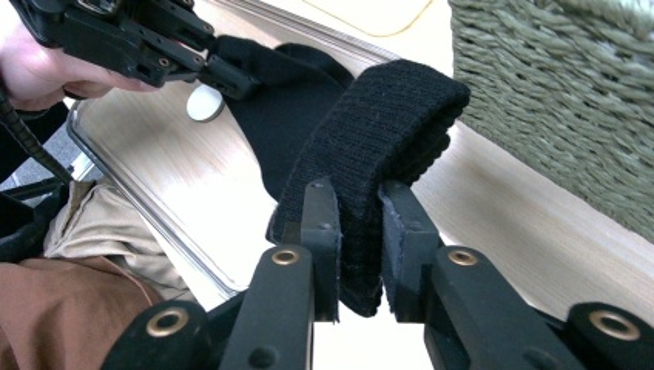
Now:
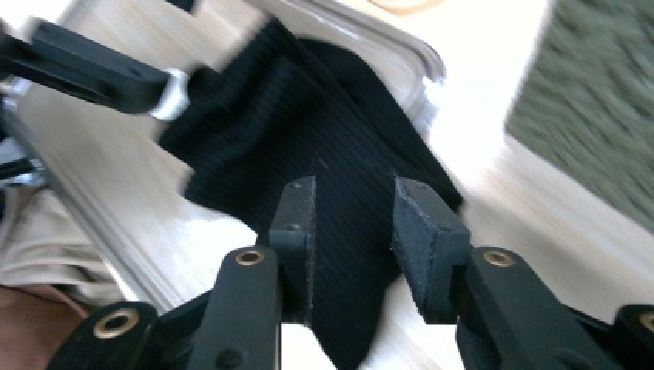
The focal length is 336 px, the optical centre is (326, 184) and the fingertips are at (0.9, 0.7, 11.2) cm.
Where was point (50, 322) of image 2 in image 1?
[106, 284]
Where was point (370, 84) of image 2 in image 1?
[345, 74]
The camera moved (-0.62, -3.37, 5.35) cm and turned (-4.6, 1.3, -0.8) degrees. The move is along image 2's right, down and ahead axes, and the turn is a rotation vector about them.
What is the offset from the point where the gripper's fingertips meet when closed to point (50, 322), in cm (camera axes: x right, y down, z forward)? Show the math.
Same point in image 1: (106, 284)
Lens distortion: small
Without the rotation = (106, 284) rotated by (4.6, -1.3, 0.8) degrees = (98, 253)
Parallax in y = 253 - 322 = -69 px
Pixels from centre = 253 - 184 = 69 px
Depth = (focal length · move down - pixels from centre · move ahead) / parallax = (336 · (-3.37) - 69 · 5.35) / (-69) = (-1132.32 - 369.15) / (-69) = -1501.47 / (-69) = 21.8 cm
Right of the camera ≈ -18.1 cm
Down from the camera ≈ 9.0 cm
From the fingertips = (right, down, depth) - fingertips = (-18.1, 9.0, 21.8) - (0.9, 0.7, 11.2) = (-19.0, 8.3, 10.6) cm
Is that point where the fingertips would close? no
